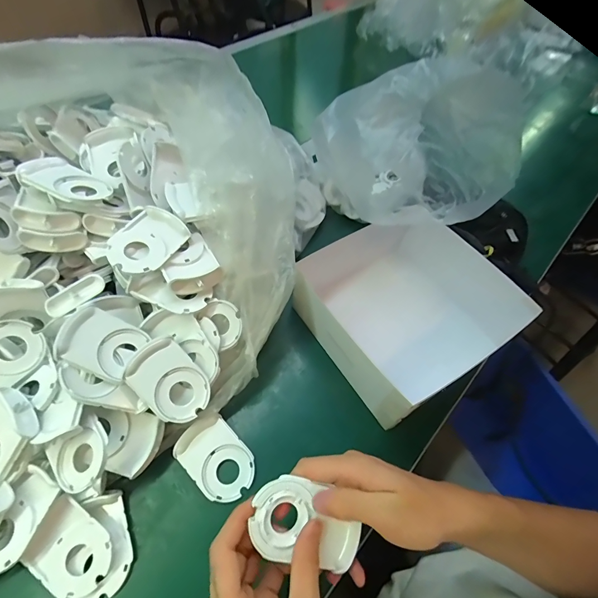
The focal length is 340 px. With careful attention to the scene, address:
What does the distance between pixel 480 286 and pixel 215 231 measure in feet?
1.10

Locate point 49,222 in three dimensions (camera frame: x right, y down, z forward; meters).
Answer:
(-0.257, -0.079, 0.350)

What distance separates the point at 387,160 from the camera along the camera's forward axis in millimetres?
355

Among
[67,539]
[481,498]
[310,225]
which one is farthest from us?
[310,225]

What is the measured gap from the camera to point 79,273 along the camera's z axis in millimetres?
400

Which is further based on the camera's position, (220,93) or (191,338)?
(220,93)

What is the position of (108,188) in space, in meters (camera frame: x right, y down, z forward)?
(-0.207, -0.120, 0.369)

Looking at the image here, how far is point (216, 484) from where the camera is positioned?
345 mm

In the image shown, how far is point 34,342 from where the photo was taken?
0.33 m

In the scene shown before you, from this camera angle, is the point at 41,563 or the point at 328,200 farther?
the point at 328,200

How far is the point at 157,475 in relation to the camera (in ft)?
1.15

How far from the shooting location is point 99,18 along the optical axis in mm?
1413

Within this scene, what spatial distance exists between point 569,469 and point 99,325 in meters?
1.33

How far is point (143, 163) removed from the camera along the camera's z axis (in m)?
0.39

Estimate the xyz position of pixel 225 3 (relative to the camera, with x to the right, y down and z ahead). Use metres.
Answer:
(-0.327, -1.311, 1.506)

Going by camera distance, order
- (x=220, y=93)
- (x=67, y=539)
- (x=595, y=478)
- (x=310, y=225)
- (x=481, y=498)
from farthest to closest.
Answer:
(x=595, y=478)
(x=310, y=225)
(x=220, y=93)
(x=67, y=539)
(x=481, y=498)

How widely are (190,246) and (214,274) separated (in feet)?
0.14

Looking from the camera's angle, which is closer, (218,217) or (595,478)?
(218,217)

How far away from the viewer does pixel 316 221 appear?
1.802 feet

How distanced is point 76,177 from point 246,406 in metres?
0.32

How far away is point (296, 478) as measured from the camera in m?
0.26

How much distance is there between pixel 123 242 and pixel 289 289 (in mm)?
176

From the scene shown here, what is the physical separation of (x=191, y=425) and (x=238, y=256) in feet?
0.61
